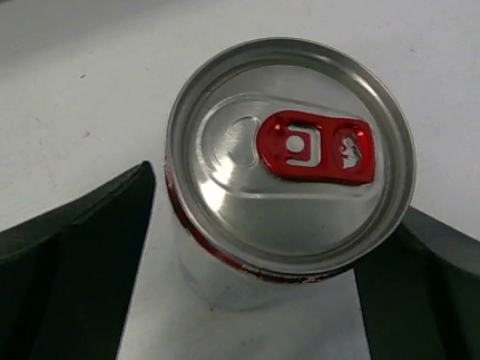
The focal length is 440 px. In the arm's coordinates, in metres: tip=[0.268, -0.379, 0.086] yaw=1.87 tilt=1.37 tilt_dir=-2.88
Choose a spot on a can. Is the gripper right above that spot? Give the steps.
Can: at (290, 155)
Going straight down, the gripper lands at: (247, 177)
Gap right in the picture ≈ -0.001 m
Gap up in the picture ≈ -0.020 m (measured in the arm's xy plane; from this camera angle, the point appears above the landing spot)
Picture right, in the arm's axes = (cos(yaw), sin(yaw)) = (cos(1.87), sin(1.87)) = (-0.295, 0.956)
Picture up, in the arm's axes = (-sin(yaw), cos(yaw)) = (-0.956, -0.295)
Move = gap right * picture right + gap up * picture up = -0.001 * (-0.295, 0.956) + (-0.020) * (-0.956, -0.295) = (0.019, 0.005) m
Goal = tip + move = (0.268, -0.379) + (0.019, 0.005) = (0.287, -0.374) m
Length of the move = sqrt(0.019^2 + 0.005^2) = 0.01965 m
Lined up (within 0.02 m)? 0.01965 < 0.02, so yes
